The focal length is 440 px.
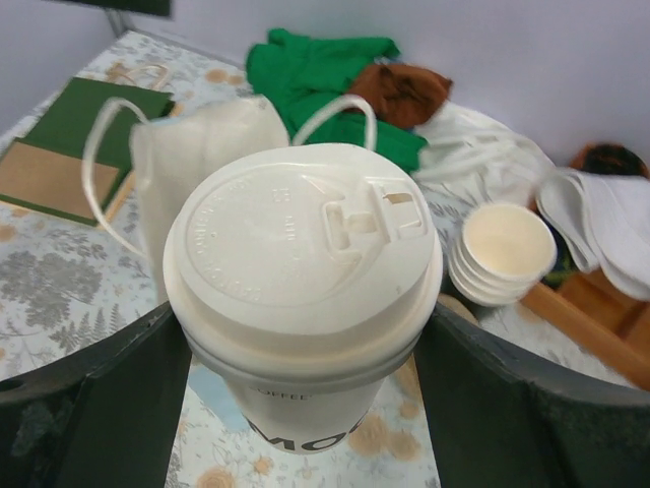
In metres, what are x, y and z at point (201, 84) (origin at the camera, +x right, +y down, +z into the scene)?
(-0.223, -0.287, 0.784)

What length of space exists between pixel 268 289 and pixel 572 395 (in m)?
0.068

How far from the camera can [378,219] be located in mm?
128

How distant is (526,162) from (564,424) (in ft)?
2.173

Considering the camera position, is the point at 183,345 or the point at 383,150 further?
the point at 383,150

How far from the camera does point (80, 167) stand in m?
0.653

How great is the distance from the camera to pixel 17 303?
55.3 centimetres

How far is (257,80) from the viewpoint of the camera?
667 mm

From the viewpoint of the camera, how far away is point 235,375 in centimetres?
11.2

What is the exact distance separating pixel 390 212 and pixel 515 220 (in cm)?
36.7

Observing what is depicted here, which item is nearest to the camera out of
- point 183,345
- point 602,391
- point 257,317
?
point 602,391

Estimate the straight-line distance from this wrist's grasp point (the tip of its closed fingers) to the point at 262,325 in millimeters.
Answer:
46

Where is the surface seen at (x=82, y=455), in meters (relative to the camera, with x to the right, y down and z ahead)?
(-0.041, 0.036, 0.072)

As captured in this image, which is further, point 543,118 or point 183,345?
point 543,118

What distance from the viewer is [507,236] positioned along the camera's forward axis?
445mm

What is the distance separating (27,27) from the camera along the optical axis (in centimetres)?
72.2

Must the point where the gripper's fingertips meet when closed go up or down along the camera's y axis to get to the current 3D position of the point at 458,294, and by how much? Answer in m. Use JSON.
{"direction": "down", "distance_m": 0.036}

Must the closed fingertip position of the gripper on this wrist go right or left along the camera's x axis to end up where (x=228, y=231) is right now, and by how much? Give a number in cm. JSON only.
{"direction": "left", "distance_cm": 1.9}

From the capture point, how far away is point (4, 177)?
2.142 ft

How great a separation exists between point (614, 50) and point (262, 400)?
62.4 cm

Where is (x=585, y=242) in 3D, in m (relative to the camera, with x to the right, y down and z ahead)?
(0.309, -0.002, 0.533)

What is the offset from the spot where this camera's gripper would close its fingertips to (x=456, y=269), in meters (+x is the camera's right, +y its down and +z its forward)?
(0.145, 0.007, 0.318)

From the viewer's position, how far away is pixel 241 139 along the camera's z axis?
383mm

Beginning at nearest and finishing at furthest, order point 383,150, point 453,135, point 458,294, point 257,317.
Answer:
point 257,317 → point 458,294 → point 383,150 → point 453,135

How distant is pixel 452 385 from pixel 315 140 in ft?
1.753

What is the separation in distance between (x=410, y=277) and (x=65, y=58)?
0.934 m

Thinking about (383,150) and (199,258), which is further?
(383,150)
